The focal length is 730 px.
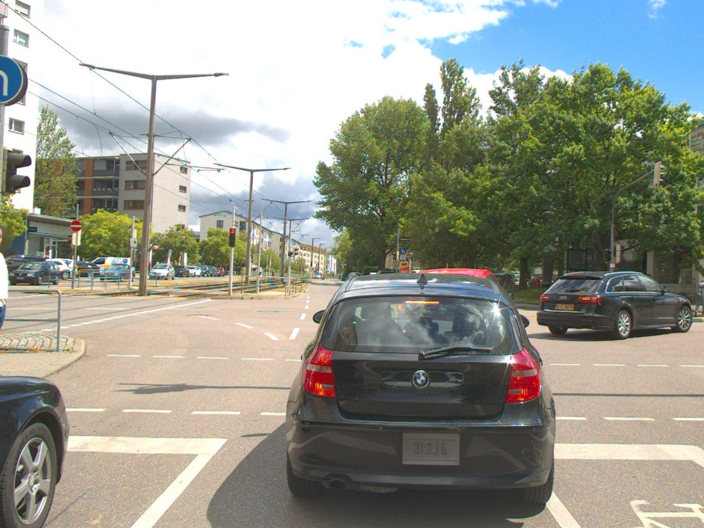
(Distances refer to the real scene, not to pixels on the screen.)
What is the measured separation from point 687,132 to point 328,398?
3643 cm

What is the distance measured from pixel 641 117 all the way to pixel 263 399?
3199cm

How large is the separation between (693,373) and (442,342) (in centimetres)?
762

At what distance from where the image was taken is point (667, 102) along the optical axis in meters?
34.9

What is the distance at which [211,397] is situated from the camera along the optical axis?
8.36 metres

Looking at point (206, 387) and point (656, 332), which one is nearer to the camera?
point (206, 387)

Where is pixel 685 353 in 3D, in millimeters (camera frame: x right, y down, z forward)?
(6053, 1547, 12937)

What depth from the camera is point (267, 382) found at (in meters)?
9.35

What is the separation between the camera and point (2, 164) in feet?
233

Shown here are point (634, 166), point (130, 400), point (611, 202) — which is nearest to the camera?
point (130, 400)

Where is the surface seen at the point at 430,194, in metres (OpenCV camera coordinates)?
(5.81, -4.91, 53.50)

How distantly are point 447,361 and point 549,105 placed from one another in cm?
4427

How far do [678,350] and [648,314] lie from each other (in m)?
3.12

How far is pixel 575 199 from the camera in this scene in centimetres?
4338

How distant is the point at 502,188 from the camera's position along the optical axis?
4506cm

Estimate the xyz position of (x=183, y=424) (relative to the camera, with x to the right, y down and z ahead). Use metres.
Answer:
(-1.58, 1.45, 6.96)

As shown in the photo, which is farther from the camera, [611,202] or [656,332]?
[611,202]

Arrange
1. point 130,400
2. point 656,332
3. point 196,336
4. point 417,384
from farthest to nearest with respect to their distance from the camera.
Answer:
point 656,332
point 196,336
point 130,400
point 417,384

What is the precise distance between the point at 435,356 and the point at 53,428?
223cm

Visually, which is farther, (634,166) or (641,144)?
(634,166)

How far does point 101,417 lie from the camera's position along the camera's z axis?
709 cm

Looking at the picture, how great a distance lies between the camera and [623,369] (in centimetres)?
1066

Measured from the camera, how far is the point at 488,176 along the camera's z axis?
46.4 metres
